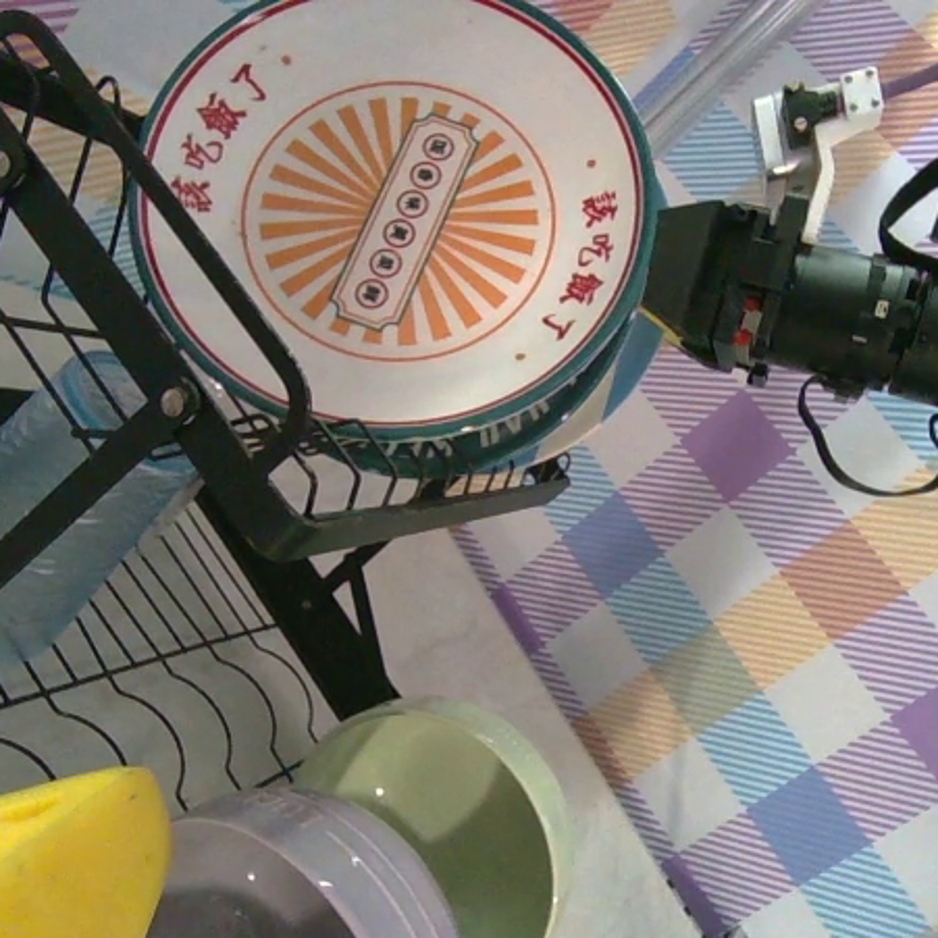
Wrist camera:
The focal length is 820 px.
(1) How far must the arm move sideways so the gripper is aligned with the plate at (421, 177)? Answer in centimeters.
Solution: 6.0 cm left.
(2) In the camera's picture, would you move the gripper up or down to point at the plate at (421, 177)?
Solution: Up.
(3) How far must the jaws travel forward to reach the level of the plate at (421, 177)? Answer in centimeters.
Solution: Approx. 28.5 cm.
